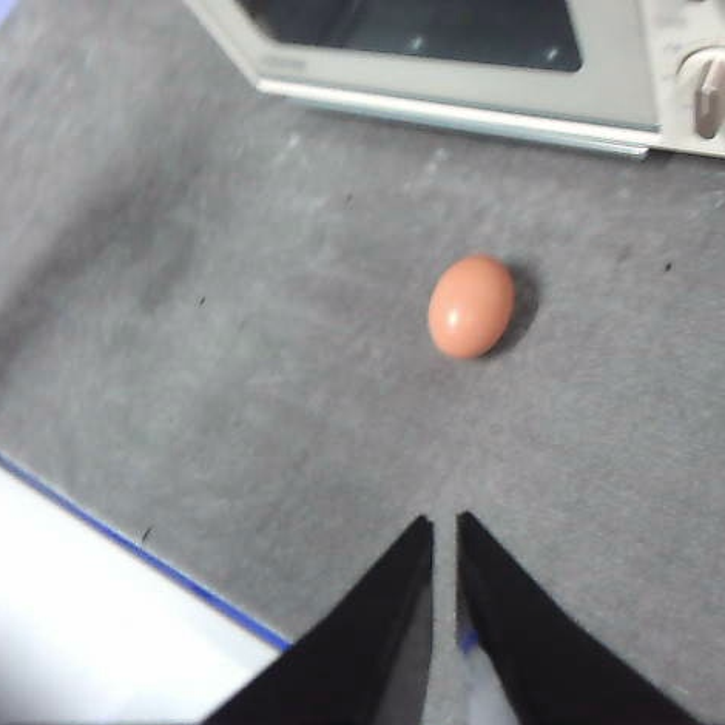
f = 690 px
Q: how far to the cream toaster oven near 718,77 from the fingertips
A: roughly 25.2cm
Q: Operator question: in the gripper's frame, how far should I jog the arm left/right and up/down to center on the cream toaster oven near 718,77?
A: 11.4cm right / 8.0cm up.
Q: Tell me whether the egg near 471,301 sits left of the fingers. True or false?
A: false
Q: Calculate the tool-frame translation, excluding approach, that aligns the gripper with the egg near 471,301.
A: 1.5cm right / 2.5cm down.
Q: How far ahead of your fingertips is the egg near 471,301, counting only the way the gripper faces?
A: 23.9cm forward.
